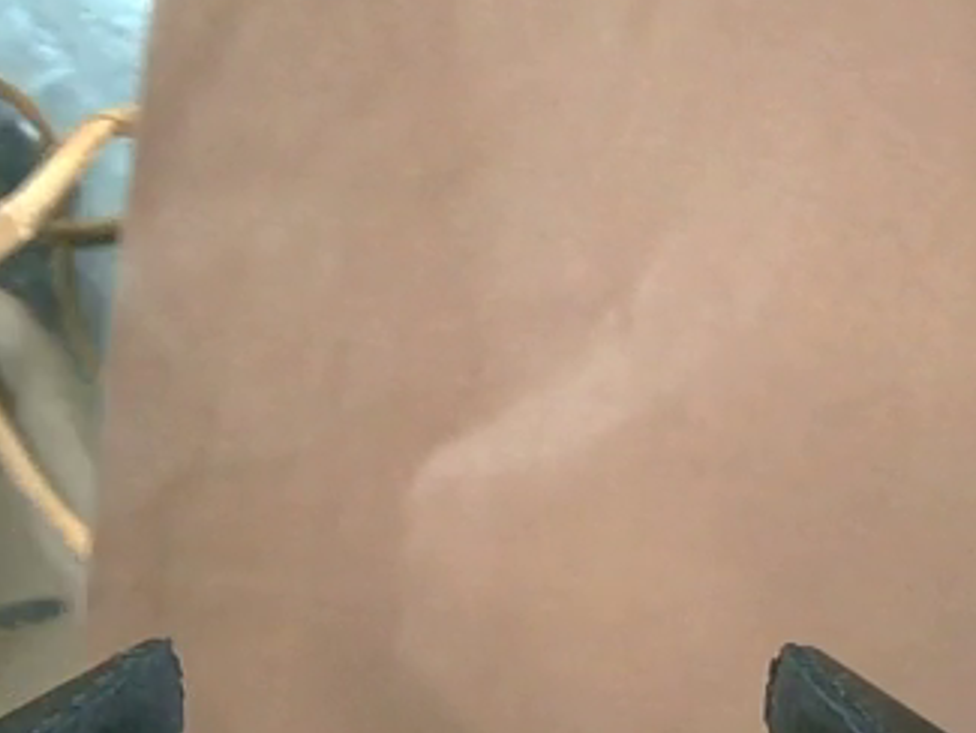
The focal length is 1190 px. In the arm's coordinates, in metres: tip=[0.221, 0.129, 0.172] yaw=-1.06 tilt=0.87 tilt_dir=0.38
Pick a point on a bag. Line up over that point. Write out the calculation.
Bag: at (698, 241)
Spot straight below the gripper: (445, 627)
Error right in the picture ≈ 0.044 m
Error up in the picture ≈ 0.067 m
Picture right, in the arm's axes = (cos(yaw), sin(yaw)) = (cos(-1.06), sin(-1.06)) = (0.489, -0.872)
Picture up, in the arm's axes = (-sin(yaw), cos(yaw)) = (0.872, 0.489)
Move = error right · picture right + error up · picture up = 0.044 · (0.489, -0.872) + 0.067 · (0.872, 0.489) = (0.080, -0.006) m
New position = tip + move = (0.221, 0.129) + (0.080, -0.006) = (0.301, 0.123) m
Length of the move = √(0.080² + (-0.006)²) = 0.080 m
Lined up to begin with (within 0.02 m)? 0.080 ≥ 0.02, so no
